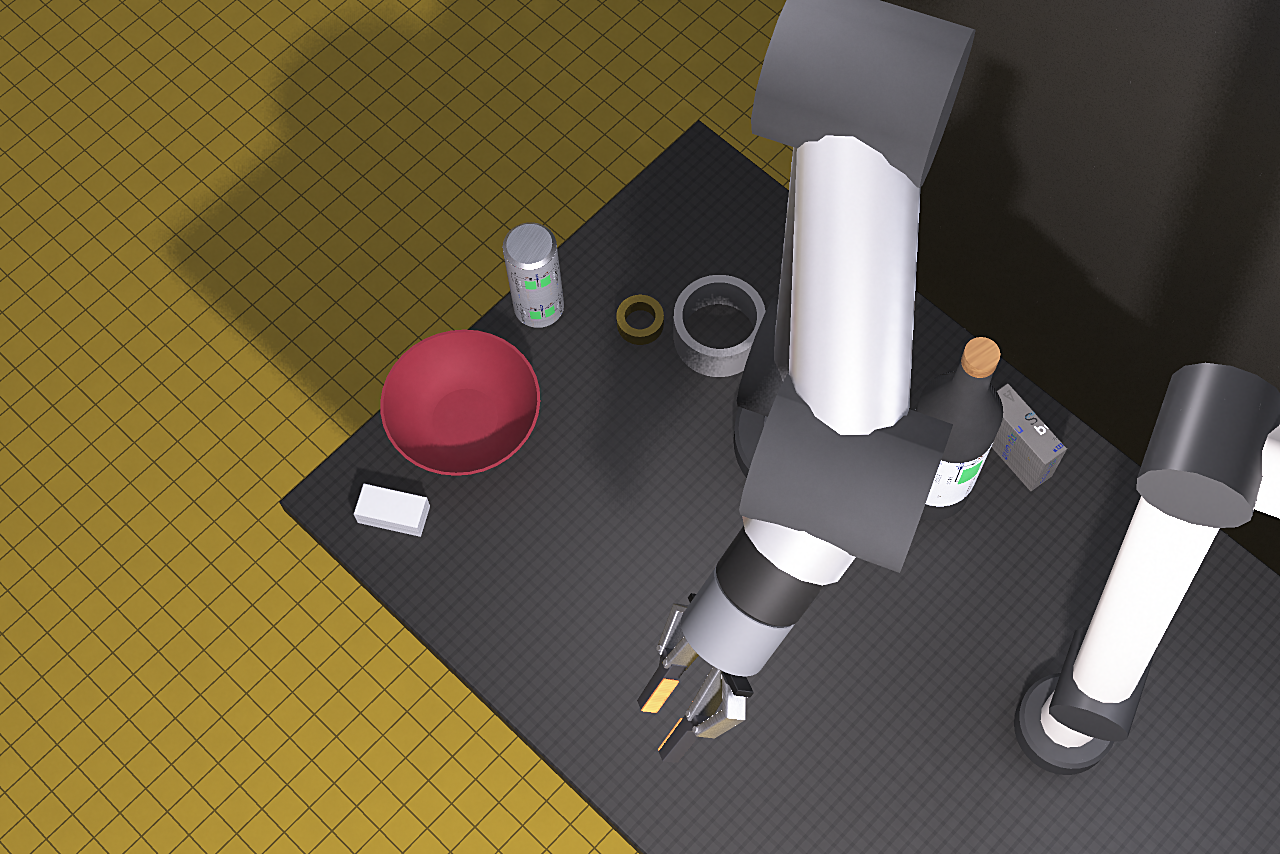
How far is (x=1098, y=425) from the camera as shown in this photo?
2300mm

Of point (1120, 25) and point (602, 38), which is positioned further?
point (602, 38)

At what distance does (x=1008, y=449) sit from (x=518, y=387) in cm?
49.4

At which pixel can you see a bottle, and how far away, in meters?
(971, 422), 1.487 meters

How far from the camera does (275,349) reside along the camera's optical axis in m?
2.511

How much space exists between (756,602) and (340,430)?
138.5 cm

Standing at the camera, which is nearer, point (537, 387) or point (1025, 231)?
point (537, 387)

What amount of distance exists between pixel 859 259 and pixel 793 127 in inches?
3.72

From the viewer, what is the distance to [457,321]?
252.4 centimetres

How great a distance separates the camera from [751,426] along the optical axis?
1.684m

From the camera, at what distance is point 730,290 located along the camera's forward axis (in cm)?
174.7

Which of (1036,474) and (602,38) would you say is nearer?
(1036,474)

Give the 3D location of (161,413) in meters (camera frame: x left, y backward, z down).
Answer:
(0.699, -2.473, -0.020)

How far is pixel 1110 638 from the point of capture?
1.282m

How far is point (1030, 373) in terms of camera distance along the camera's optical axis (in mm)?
2336

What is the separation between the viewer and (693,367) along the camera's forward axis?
1.743 m

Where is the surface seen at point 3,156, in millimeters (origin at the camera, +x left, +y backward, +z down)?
(997, -2654, -424)

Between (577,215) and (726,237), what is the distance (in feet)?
2.671
